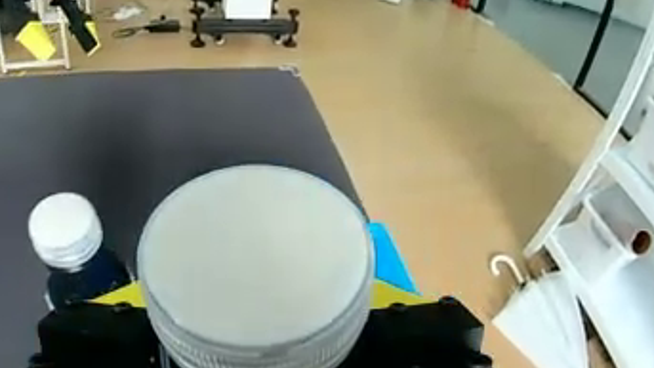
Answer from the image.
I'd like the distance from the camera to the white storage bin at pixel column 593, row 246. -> 1010 mm
